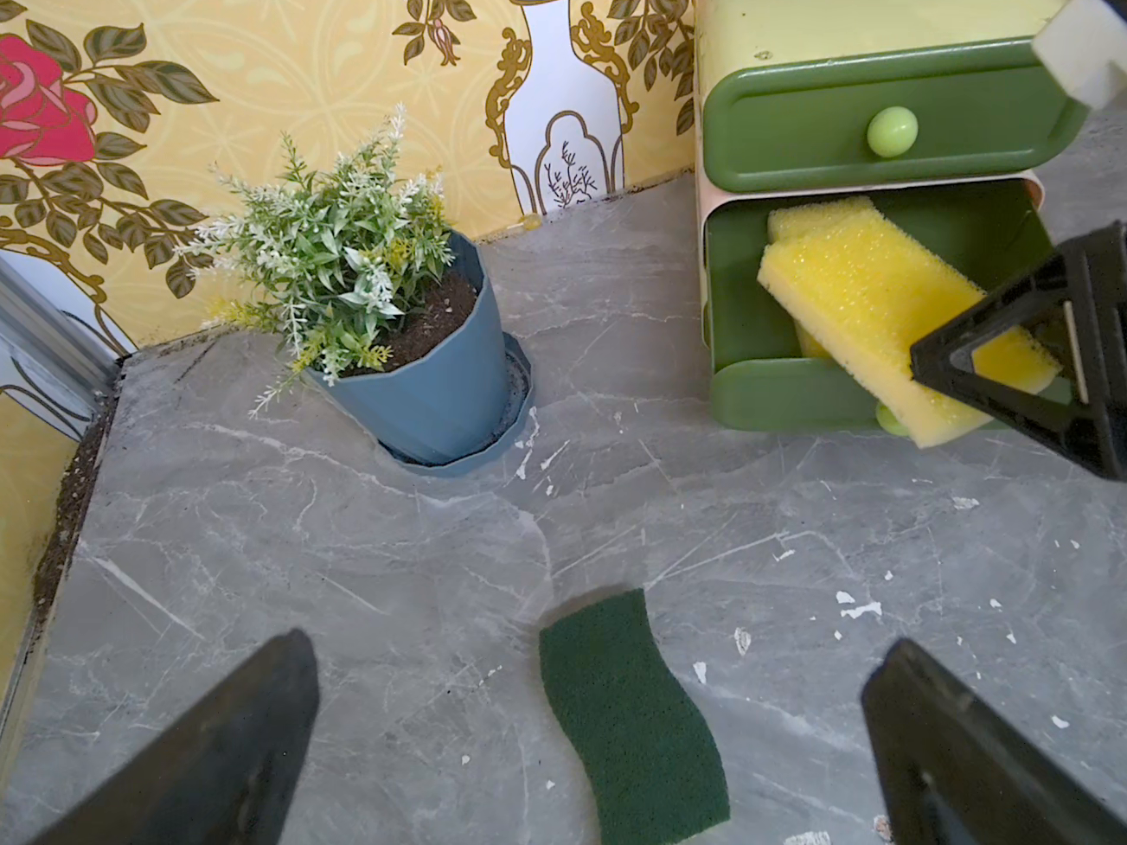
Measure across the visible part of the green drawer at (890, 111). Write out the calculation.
Real size ≈ 5.6 cm
Opposite edges: (884, 53), (898, 180)
Size in the image = √((898 - 884)² + (180 - 53)²) = 128 px
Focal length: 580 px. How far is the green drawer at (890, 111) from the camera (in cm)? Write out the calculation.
Distance from the camera = focal length × real size / size in the image = 580 × 5.6 / 128 = 25.4 cm
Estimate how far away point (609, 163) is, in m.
0.65
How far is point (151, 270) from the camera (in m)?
0.56
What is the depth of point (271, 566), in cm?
41.6
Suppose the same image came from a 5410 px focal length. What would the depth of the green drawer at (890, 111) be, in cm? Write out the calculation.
Distance from the camera = focal length × real size / size in the image = 5410 × 5.6 / 128 = 236.7 cm
